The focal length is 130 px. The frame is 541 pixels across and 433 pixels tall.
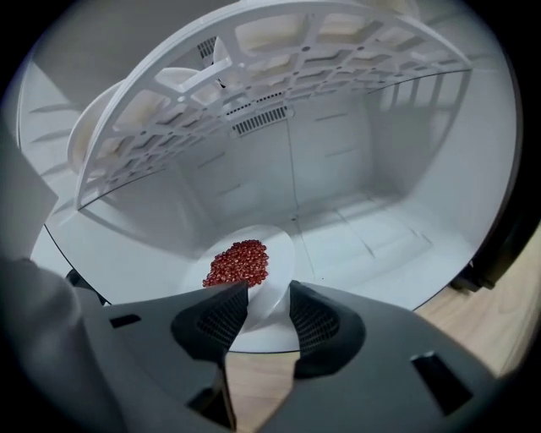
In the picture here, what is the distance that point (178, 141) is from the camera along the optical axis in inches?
4.49

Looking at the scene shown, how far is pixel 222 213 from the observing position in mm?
244

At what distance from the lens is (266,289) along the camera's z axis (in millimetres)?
122

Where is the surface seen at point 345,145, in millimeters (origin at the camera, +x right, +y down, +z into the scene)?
(126, -122, 179)

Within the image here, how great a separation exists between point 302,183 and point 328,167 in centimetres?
5.3

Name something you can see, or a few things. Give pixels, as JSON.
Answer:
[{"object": "white rack", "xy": [279, 85]}]

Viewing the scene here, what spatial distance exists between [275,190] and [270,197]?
0.048 ft

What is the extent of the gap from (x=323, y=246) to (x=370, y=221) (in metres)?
0.07

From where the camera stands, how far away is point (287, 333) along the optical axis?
8.2 centimetres

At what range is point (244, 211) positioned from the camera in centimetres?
24.1

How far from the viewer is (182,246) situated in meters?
0.18

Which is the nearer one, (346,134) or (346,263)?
(346,263)

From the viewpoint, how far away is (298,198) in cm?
22.8

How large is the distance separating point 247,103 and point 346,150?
17.3cm

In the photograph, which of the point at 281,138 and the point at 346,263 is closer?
the point at 346,263

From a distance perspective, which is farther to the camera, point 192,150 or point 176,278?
point 192,150

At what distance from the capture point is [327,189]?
0.22 metres

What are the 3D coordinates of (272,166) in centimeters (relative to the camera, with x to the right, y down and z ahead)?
(0.4, -8.7, 20.1)
